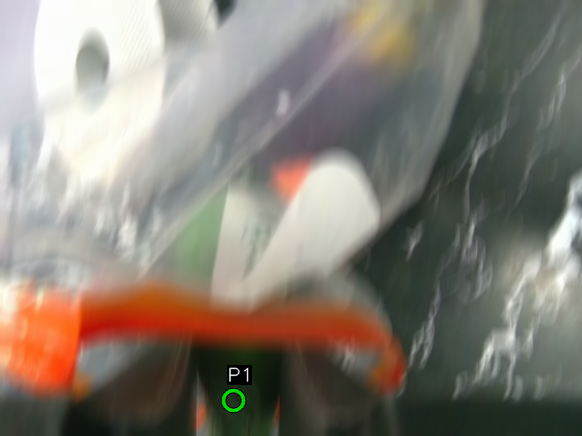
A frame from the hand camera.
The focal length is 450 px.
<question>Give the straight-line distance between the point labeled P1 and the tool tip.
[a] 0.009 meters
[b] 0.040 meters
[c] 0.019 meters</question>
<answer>b</answer>
